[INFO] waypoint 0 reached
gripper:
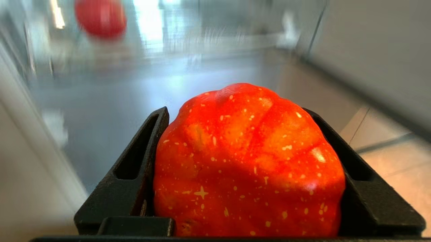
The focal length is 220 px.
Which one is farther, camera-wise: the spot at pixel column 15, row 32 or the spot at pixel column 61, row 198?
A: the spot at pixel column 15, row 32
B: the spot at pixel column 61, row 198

B: the spot at pixel column 61, row 198

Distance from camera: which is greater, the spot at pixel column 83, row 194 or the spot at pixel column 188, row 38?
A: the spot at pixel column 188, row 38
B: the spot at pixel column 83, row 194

B: the spot at pixel column 83, row 194

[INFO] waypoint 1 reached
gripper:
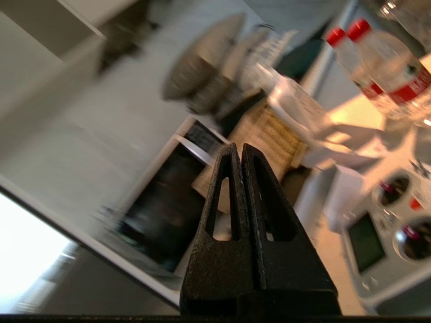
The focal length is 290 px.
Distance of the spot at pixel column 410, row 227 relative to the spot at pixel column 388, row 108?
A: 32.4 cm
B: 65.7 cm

A: 32.4 cm

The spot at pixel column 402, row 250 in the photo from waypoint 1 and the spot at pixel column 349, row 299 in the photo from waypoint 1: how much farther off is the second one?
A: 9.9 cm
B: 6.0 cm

B: 6.0 cm

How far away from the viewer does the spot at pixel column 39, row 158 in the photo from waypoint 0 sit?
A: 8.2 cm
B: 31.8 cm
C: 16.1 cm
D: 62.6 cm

D: 62.6 cm

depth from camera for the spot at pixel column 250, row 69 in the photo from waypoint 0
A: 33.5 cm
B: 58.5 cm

B: 58.5 cm

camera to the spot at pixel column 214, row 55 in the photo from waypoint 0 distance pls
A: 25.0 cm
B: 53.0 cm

B: 53.0 cm

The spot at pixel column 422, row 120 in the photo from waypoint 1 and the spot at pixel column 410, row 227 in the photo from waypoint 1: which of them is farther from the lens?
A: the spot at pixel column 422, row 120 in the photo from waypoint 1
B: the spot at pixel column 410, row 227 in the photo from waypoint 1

A: the spot at pixel column 422, row 120 in the photo from waypoint 1

